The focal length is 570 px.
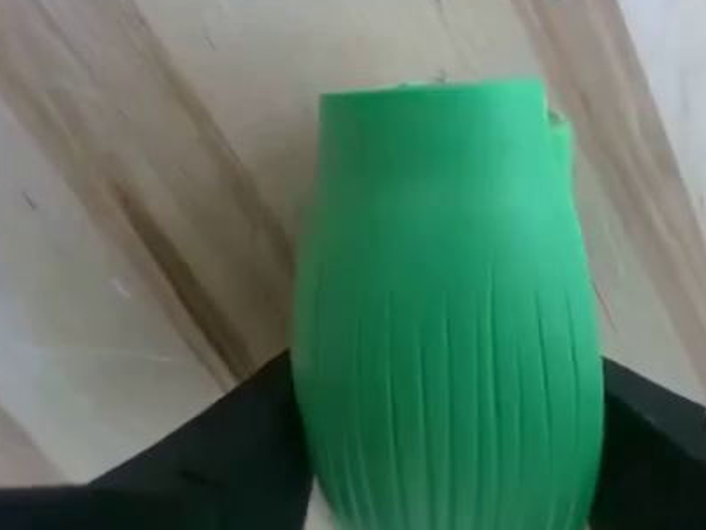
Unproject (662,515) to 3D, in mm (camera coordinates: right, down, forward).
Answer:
(38, 31, 68)

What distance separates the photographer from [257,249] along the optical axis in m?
0.100

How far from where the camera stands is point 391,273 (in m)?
0.072

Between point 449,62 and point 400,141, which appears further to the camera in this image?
point 449,62

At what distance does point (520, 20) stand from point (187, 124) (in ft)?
0.191

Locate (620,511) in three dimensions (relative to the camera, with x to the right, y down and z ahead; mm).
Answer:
(38, 35, 78)

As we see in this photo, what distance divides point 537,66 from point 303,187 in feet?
0.151

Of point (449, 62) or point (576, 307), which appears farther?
point (449, 62)

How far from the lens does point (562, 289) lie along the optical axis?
0.071 meters

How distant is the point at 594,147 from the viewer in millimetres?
103

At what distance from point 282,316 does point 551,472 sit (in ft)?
0.174

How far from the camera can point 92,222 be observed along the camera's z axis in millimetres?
96

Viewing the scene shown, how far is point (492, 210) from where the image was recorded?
7.0cm

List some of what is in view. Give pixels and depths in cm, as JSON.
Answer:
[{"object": "green ribbed toy vegetable", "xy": [448, 321], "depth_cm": 7.0}]

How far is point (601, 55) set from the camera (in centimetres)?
10.0

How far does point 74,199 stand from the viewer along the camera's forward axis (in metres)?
0.095

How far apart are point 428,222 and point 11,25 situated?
70 mm

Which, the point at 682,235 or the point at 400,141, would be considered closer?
the point at 400,141
